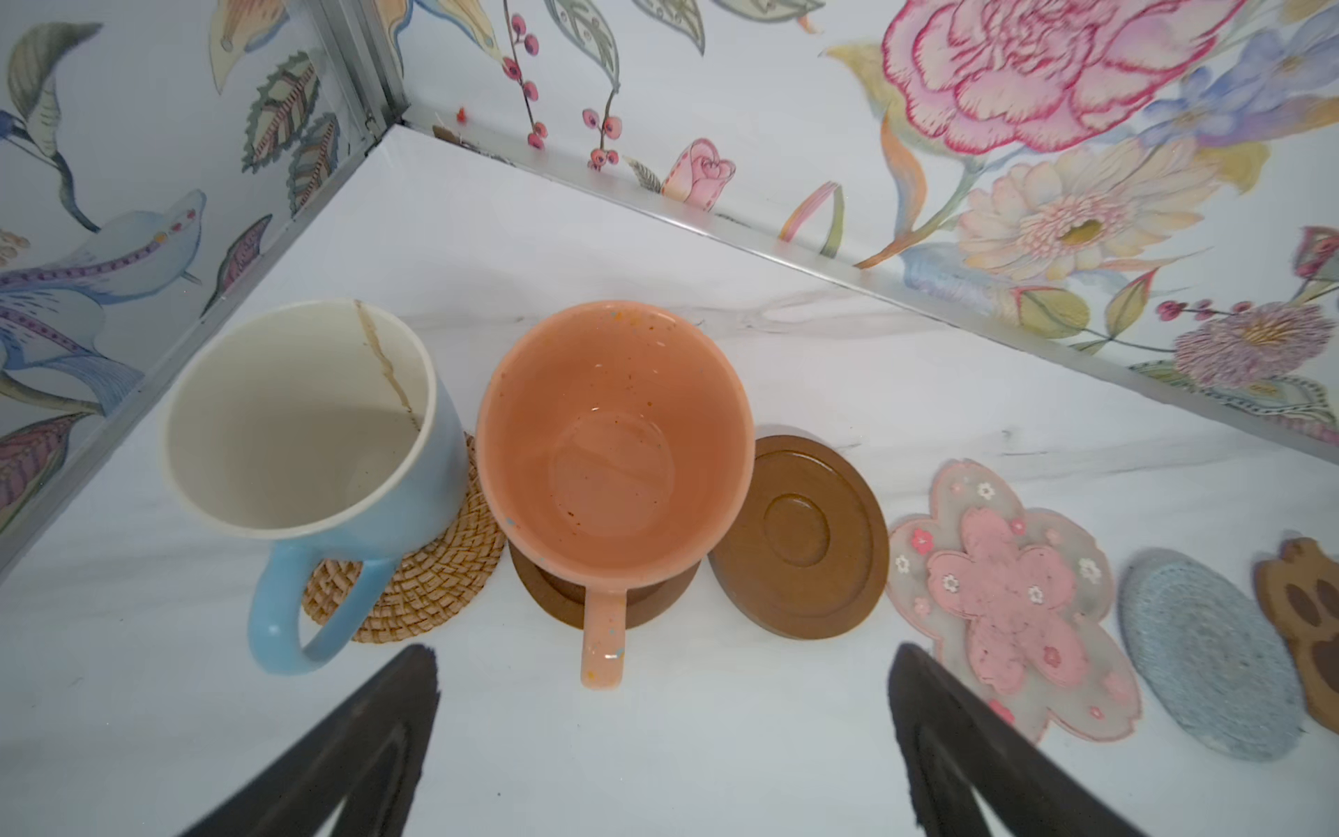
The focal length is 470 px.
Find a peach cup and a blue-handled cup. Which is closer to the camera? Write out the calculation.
Peach cup: pixel (612, 434), depth ~ 27.0 cm
Blue-handled cup: pixel (304, 413), depth ~ 20.0 cm
Compare the depths: 20.0 < 27.0
Closer to the camera: blue-handled cup
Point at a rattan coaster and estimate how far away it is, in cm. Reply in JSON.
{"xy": [434, 579], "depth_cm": 23.7}
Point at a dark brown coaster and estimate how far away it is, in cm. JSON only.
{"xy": [551, 602], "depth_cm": 23.9}
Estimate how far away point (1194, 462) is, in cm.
35.3
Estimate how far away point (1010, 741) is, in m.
0.068
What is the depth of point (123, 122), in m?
0.259
